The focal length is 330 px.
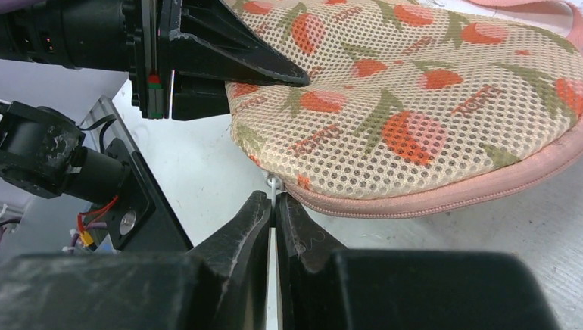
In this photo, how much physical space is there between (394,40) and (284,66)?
0.069 meters

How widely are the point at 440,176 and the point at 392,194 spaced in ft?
0.057

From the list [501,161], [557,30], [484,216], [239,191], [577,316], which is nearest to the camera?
[501,161]

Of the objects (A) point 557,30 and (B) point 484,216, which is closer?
(B) point 484,216

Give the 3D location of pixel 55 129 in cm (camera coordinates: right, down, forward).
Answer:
(-25.6, -3.8, 34.2)

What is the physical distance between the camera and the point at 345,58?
197mm

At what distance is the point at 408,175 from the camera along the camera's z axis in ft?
0.383

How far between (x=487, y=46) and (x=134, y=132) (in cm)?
47.8

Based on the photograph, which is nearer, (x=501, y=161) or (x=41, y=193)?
(x=501, y=161)

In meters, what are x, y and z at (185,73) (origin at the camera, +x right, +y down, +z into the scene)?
(-0.058, -0.050, 0.176)

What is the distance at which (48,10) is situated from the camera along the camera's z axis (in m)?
0.163

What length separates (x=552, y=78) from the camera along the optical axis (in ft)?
0.441

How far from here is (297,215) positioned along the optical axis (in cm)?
11.1

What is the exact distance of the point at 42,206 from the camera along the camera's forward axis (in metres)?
0.593

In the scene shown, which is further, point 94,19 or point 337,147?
point 94,19

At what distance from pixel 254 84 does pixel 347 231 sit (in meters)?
0.118

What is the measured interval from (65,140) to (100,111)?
31.2 centimetres

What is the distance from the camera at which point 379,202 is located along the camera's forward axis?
0.117 m

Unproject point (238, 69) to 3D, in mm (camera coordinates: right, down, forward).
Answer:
(-29, -53, 179)

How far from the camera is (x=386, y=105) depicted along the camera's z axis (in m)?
0.142

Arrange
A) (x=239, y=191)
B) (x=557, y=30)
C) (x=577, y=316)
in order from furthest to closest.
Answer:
(x=239, y=191)
(x=557, y=30)
(x=577, y=316)

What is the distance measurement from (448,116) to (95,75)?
0.679 m

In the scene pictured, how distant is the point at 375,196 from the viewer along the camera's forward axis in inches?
4.59
